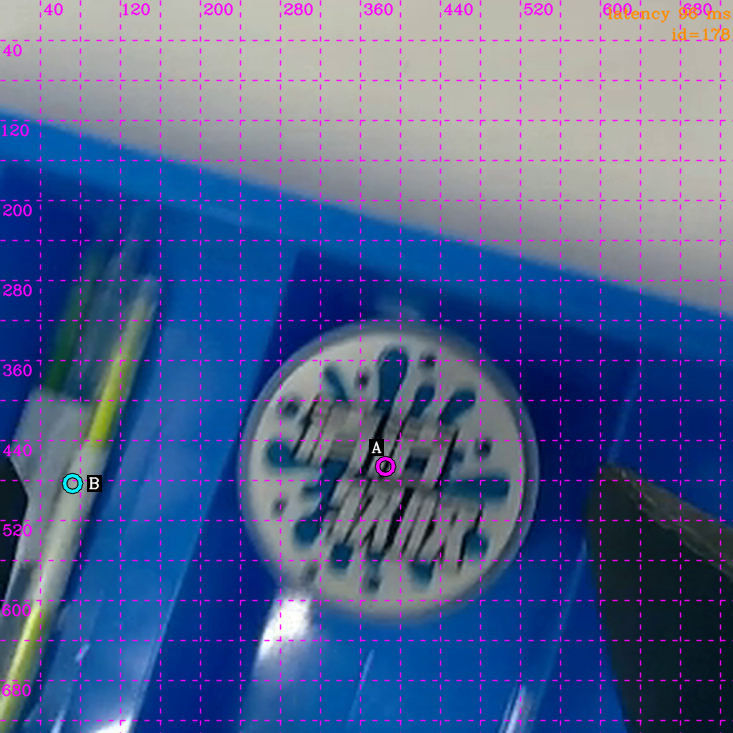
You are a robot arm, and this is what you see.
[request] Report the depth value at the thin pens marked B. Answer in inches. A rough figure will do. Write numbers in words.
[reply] Eleven inches
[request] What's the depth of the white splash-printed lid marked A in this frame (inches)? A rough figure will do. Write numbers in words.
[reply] Eight inches
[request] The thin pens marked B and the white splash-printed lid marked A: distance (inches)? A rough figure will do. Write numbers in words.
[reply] Five inches
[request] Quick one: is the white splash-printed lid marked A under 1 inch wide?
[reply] No
